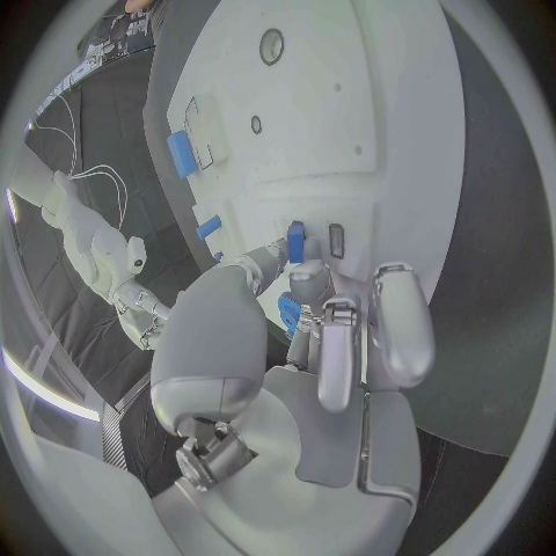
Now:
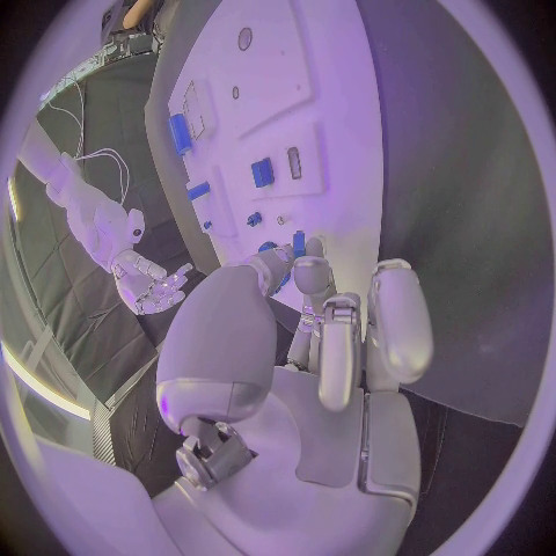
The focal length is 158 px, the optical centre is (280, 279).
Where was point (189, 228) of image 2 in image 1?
[196, 243]
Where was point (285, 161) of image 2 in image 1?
[324, 234]
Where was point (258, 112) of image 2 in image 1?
[291, 163]
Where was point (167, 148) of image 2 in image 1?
[168, 161]
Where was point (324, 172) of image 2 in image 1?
[371, 258]
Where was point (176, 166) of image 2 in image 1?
[180, 181]
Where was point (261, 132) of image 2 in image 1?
[291, 185]
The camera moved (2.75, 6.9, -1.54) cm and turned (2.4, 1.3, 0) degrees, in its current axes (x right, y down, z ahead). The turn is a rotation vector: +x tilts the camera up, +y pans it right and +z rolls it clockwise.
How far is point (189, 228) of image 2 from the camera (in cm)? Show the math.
Match in image 1: (196, 243)
Lens distortion: too large to triangulate
Depth ≈ 49.8 cm
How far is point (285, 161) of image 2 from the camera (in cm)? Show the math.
Match in image 1: (324, 234)
Lens distortion: too large to triangulate
Depth ≈ 13.9 cm
